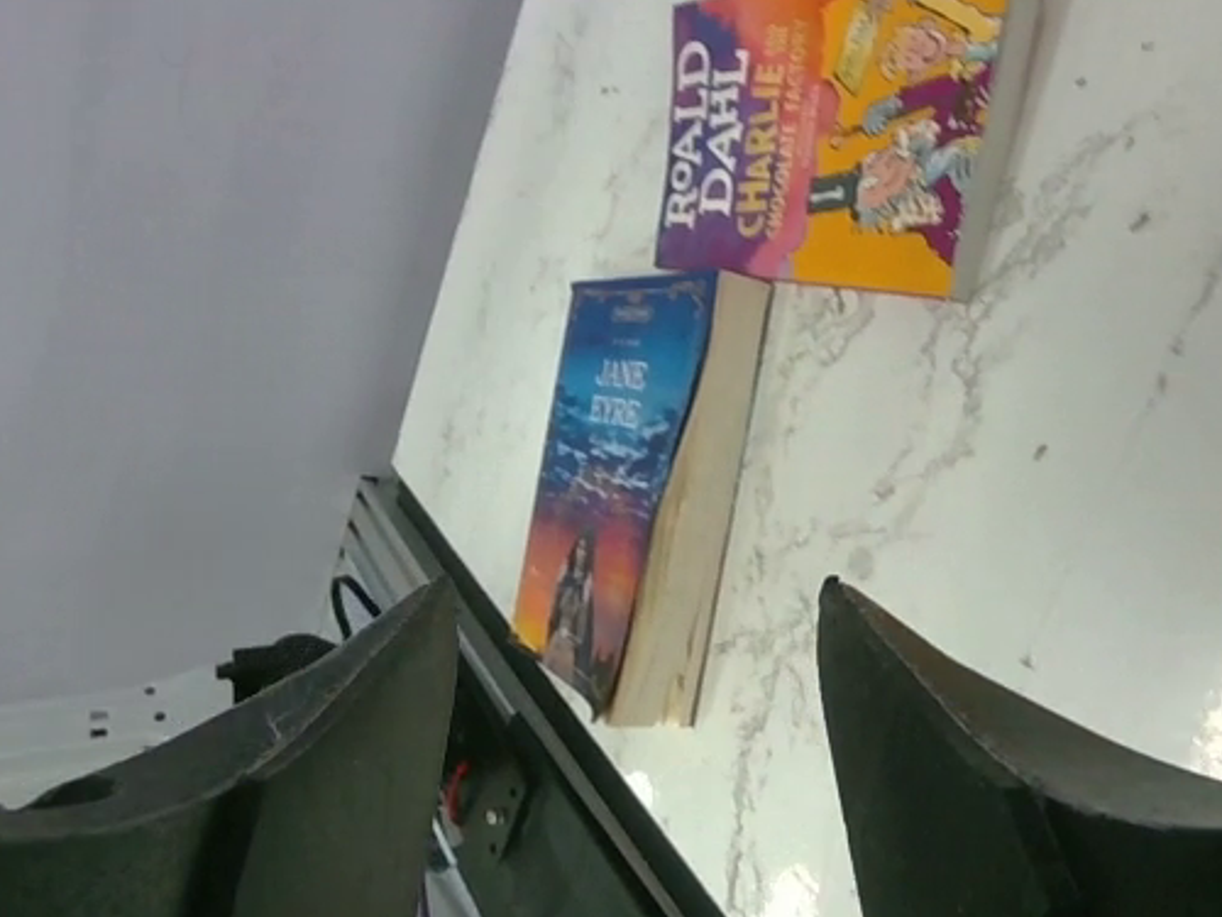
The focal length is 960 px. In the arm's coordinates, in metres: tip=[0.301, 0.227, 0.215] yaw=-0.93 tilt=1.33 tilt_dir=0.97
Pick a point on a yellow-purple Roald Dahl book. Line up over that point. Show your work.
Yellow-purple Roald Dahl book: pixel (844, 111)
Spot straight below the gripper: (1219, 672)
Offset right in the image ≈ -0.093 m
Offset up in the image ≈ 0.232 m
Image right, in the arm's axes = (cos(yaw), sin(yaw)) = (cos(-0.93), sin(-0.93)) = (0.598, -0.802)
Image up, in the arm's axes = (-sin(yaw), cos(yaw)) = (0.802, 0.598)
Move = offset right × image right + offset up × image up = -0.093 × (0.598, -0.802) + 0.232 × (0.802, 0.598) = (0.130, 0.213) m
New position = tip + move = (0.301, 0.227) + (0.130, 0.213) = (0.431, 0.440) m
Length of the move = √(0.130² + 0.213²) = 0.250 m
Already lined up (within 0.02 m)? 0.250 ≥ 0.02, so no
